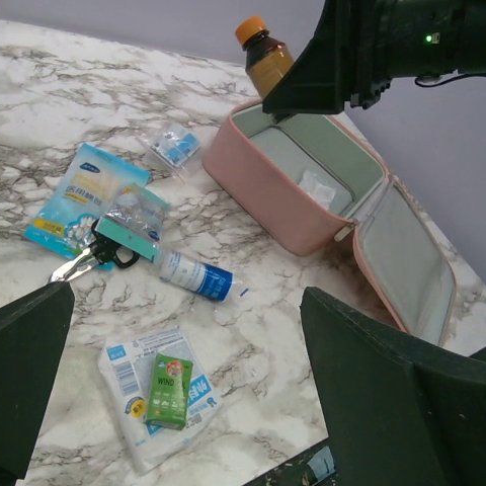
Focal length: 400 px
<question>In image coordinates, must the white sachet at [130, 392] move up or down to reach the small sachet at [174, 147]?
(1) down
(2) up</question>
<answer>2</answer>
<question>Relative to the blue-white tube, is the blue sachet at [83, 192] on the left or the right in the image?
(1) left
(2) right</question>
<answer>1</answer>
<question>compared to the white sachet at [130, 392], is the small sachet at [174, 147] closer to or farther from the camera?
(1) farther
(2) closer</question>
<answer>1</answer>
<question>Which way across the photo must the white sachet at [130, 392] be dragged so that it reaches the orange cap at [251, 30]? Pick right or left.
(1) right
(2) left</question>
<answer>1</answer>
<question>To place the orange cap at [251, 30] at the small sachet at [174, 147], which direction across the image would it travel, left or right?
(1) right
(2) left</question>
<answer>2</answer>
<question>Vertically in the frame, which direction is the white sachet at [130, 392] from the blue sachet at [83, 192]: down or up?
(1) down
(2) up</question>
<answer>1</answer>
